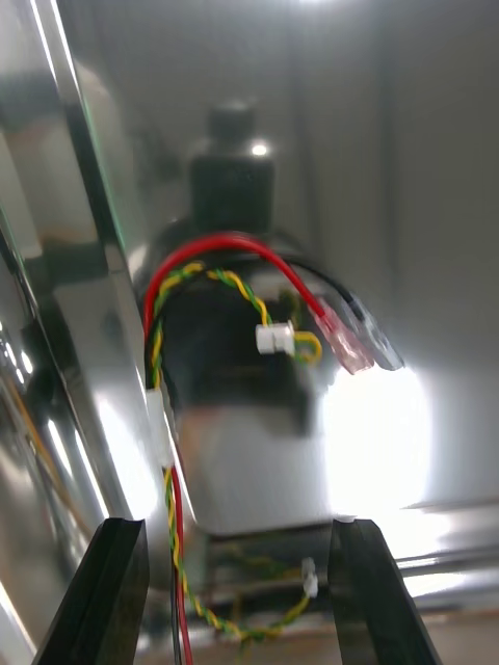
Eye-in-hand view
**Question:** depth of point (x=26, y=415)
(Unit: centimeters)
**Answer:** About 11.5 cm

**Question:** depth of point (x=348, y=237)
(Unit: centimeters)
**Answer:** About 10.4 cm

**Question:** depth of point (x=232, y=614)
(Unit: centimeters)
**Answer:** About 14.8 cm

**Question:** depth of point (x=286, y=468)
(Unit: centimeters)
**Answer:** About 13.0 cm

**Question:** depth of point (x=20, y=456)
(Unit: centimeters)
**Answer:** About 11.5 cm

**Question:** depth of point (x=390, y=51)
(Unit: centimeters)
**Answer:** About 9.0 cm

